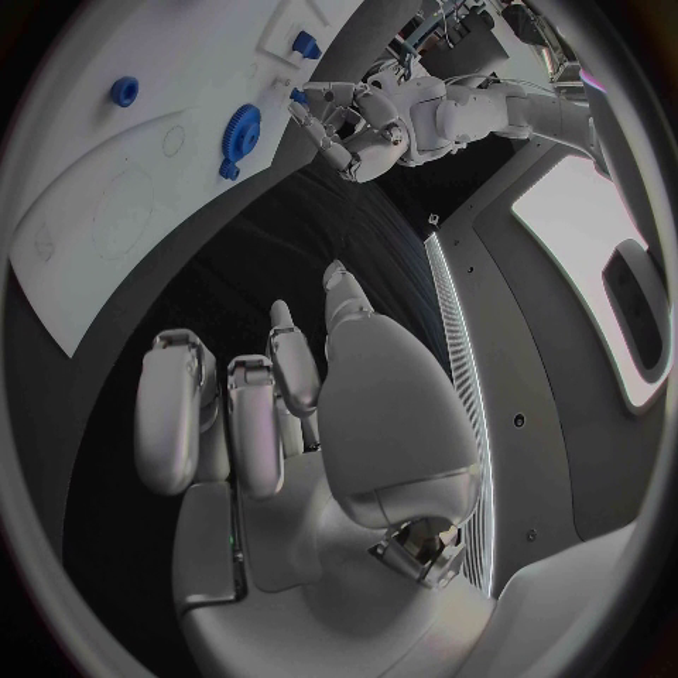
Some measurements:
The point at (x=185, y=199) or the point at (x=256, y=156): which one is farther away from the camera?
The point at (x=256, y=156).
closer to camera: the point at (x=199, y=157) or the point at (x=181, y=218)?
The point at (x=199, y=157).
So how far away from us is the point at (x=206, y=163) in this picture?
Roughly 13.9 cm.
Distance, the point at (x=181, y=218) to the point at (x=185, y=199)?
Roughly 1.7 cm.
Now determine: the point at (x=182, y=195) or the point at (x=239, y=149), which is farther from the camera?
The point at (x=239, y=149).
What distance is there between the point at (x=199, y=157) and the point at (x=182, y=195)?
Roughly 3.5 cm.
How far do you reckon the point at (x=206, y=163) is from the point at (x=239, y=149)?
Roughly 3.8 cm.
